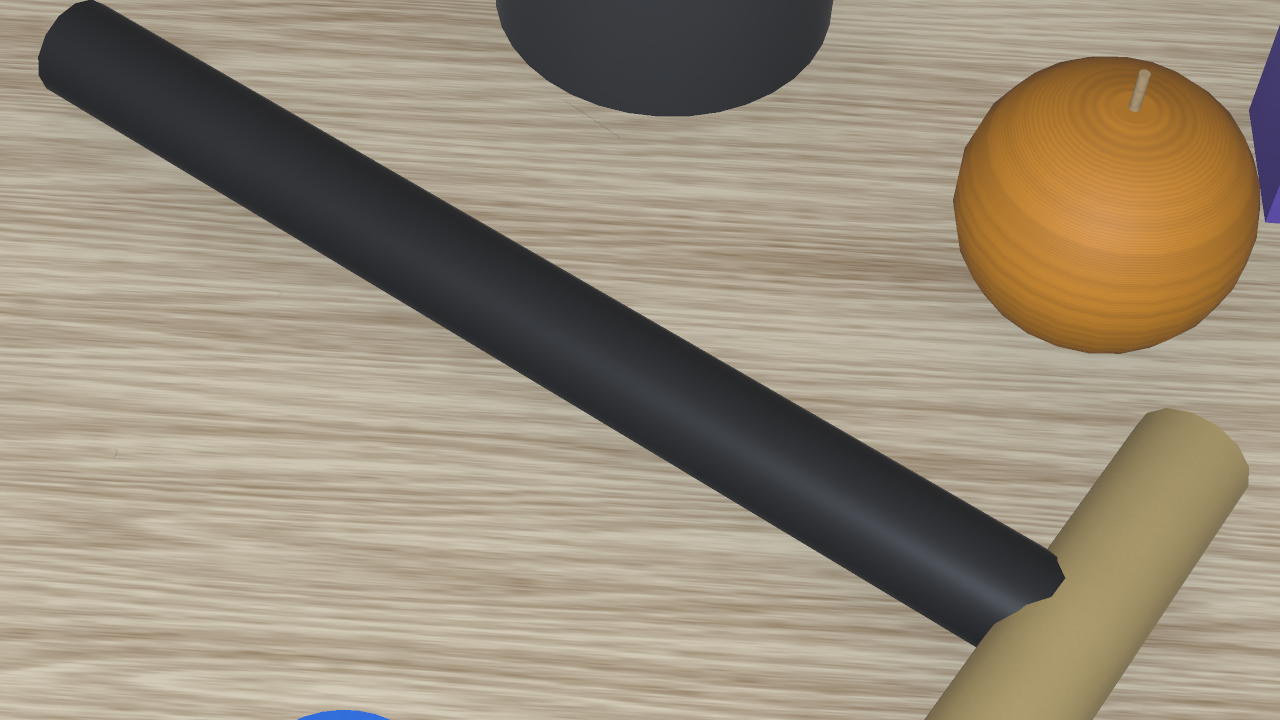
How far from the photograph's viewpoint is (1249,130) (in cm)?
56.3

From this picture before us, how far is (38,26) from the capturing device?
0.568 metres

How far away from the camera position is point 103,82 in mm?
528

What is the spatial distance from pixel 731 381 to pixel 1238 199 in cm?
11.6

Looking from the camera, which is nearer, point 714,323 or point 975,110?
point 714,323

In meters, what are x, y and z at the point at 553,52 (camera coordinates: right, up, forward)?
(-0.021, 0.076, 0.554)

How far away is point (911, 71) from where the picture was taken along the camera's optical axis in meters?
0.571

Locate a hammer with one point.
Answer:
(693, 401)

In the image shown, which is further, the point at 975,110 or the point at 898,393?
the point at 975,110

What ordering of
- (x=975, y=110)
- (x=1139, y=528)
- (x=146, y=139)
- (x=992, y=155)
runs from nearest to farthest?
(x=1139, y=528)
(x=992, y=155)
(x=146, y=139)
(x=975, y=110)

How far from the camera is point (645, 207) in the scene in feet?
1.766

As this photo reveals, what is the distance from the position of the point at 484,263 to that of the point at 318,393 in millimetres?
48

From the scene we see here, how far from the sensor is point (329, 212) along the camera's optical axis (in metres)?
0.505

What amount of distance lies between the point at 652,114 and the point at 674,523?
0.122 metres

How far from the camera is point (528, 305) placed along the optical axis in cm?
48.7

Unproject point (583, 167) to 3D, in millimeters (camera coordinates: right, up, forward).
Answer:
(-14, 47, 546)

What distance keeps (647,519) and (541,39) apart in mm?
137

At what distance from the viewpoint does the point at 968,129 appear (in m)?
0.559
